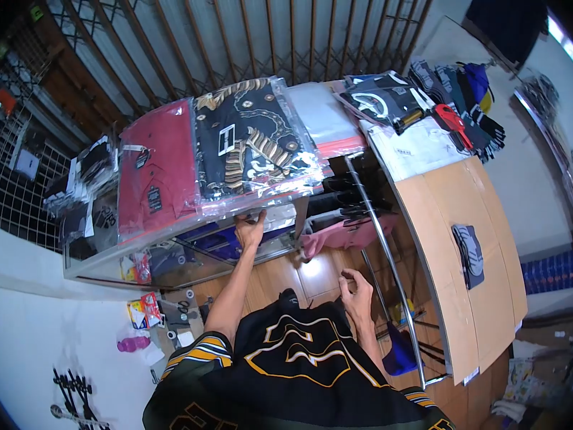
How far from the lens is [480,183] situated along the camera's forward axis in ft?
1.988

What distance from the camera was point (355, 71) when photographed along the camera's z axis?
158.1 cm

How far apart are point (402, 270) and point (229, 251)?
4.074 feet

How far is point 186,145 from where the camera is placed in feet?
1.659

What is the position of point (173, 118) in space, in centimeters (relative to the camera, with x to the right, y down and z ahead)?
(-31.9, -27.6, 52.4)

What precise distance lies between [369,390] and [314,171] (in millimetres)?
453

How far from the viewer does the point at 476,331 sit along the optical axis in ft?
1.435

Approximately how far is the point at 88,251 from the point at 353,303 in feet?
3.905

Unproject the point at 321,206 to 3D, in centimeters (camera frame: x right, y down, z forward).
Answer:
(14.9, -3.7, 94.2)

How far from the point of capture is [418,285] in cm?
140.7

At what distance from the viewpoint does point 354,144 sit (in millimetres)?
755

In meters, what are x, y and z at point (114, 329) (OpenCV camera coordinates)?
(-0.945, 0.622, 0.801)

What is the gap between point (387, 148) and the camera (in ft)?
2.168

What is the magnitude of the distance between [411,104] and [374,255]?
1063 millimetres

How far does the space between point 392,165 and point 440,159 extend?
22.8 centimetres

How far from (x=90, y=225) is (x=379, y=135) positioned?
102.7 centimetres

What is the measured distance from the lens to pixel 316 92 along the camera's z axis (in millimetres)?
890

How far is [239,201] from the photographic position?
491mm
